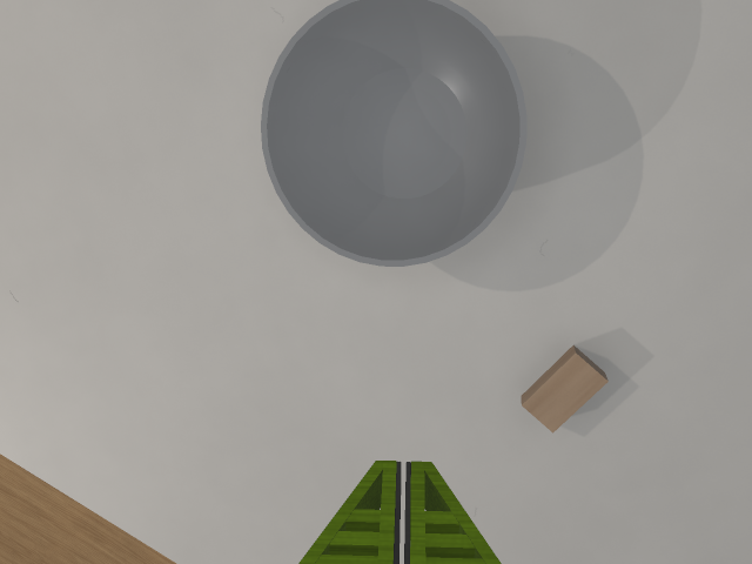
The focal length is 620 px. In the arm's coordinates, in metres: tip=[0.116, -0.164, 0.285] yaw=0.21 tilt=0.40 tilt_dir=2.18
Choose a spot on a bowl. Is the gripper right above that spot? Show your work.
Bowl: pixel (394, 129)
Spot straight below the gripper: (479, 253)
Offset right in the image ~ -0.045 m
Offset up in the image ~ 0.062 m
Image right, in the arm's axes = (cos(yaw), sin(yaw)) = (cos(0.21), sin(0.21)) = (0.978, 0.208)
Image up, in the arm's axes = (-sin(yaw), cos(yaw)) = (-0.208, 0.978)
Move = offset right * image right + offset up * image up = -0.045 * (0.978, 0.208) + 0.062 * (-0.208, 0.978) = (-0.057, 0.051) m
Target = tip + move = (0.116, -0.164) + (-0.057, 0.051) = (0.059, -0.113) m
Distance to move = sqrt((-0.057)**2 + 0.051**2) = 0.076 m
Lined up (within 0.02 m)? 0.076 >= 0.02, so no
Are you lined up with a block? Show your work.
Block: pixel (563, 389)
Spot straight below the gripper: (479, 253)
Offset right in the image ~ 0.047 m
Offset up in the image ~ -0.066 m
Image right, in the arm's axes = (cos(yaw), sin(yaw)) = (cos(0.21), sin(0.21)) = (0.978, 0.208)
Image up, in the arm's axes = (-sin(yaw), cos(yaw)) = (-0.208, 0.978)
Move = offset right * image right + offset up * image up = 0.047 * (0.978, 0.208) + (-0.066) * (-0.208, 0.978) = (0.060, -0.055) m
Target = tip + move = (0.116, -0.164) + (0.060, -0.055) = (0.176, -0.219) m
Distance to move = sqrt(0.060**2 + (-0.055)**2) = 0.081 m
Lined up (within 0.02 m)? 0.081 >= 0.02, so no
